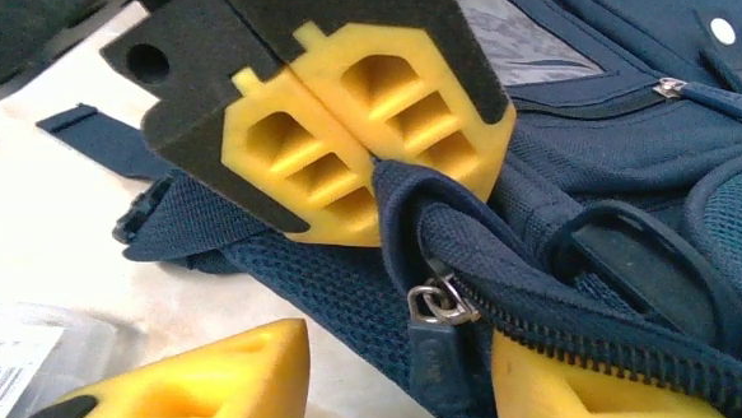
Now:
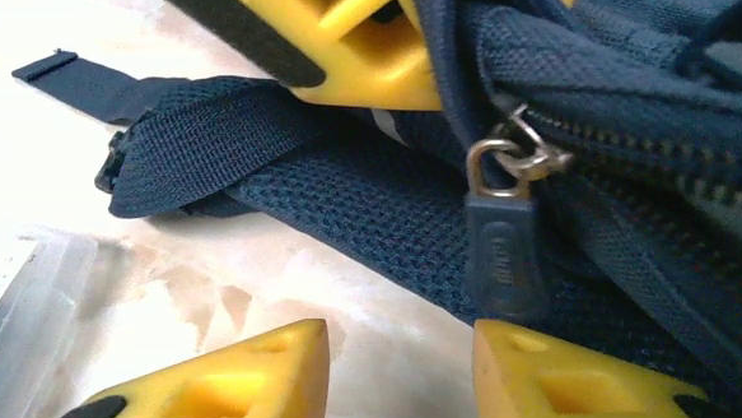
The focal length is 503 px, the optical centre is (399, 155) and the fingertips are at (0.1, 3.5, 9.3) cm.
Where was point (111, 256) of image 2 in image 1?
[126, 338]
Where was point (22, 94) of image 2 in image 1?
[45, 146]
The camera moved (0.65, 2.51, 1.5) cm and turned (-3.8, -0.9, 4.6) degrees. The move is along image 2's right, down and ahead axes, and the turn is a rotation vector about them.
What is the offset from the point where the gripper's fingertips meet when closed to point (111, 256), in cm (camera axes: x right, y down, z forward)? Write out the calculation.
In image 1: (126, 338)
Lens distortion: small
Corrected for the turn = (126, 338) rotated by (3.8, 0.9, -4.6) degrees = (156, 320)
Disparity in y = 320 - 256 = 64 px
Pixels from centre = 320 - 155 = 165 px
Depth = (focal length * move down - pixels from centre * move ahead) / disparity = (503 * 2.51 - 165 * 1.5) / 64 = (1262.53 - 247.5) / 64 = 1015.03 / 64 = 15.9 cm
Right of the camera ~ -9.3 cm
Down from the camera ~ 3.2 cm
Offset = (right, down, depth) - fingertips = (-9.3, 3.2, 15.9) - (0.1, 3.5, 9.3) = (-9.4, -0.3, 6.6) cm
Between the fingers? no
